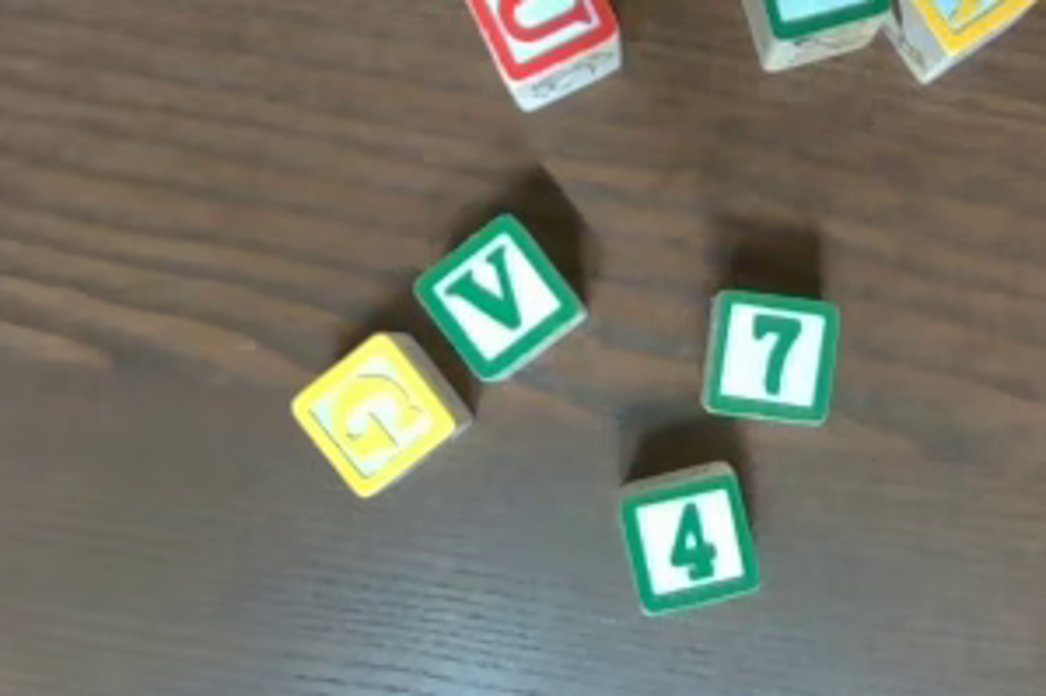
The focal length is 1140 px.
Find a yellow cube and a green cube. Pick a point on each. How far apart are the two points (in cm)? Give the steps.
Yellow cube: pixel (379, 414), depth ≈ 27.7 cm
Green cube: pixel (495, 295), depth ≈ 27.5 cm
Offset in the image plane ≈ 4.0 cm
Depth offset = 27.7 − 27.5 = 0.2 cm
Total distance = √(offset in the image plane² + depth offset²) = √(4.0² + 0.2²) = 4.0 cm
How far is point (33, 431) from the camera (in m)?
0.307
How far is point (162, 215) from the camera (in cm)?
30.4
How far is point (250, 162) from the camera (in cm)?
30.3
